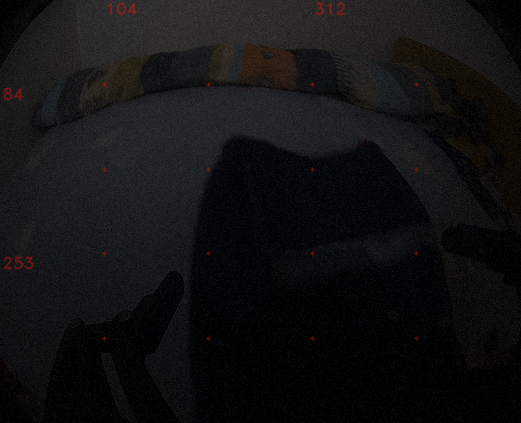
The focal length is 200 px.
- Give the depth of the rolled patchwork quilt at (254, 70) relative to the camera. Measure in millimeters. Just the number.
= 456
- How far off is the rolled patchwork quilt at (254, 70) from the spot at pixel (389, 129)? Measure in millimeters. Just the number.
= 417
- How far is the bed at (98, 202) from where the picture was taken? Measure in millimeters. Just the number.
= 235
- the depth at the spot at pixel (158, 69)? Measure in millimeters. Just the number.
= 417
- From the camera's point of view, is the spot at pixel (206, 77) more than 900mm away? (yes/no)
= No
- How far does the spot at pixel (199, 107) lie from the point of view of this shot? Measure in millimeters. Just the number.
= 416
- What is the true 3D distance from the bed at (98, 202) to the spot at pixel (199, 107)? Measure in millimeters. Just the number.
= 321
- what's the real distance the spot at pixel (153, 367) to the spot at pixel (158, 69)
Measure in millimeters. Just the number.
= 680
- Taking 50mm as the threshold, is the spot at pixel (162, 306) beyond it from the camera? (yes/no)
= Yes
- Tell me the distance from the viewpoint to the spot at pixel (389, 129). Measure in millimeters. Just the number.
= 436
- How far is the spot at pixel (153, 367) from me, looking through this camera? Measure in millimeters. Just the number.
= 129
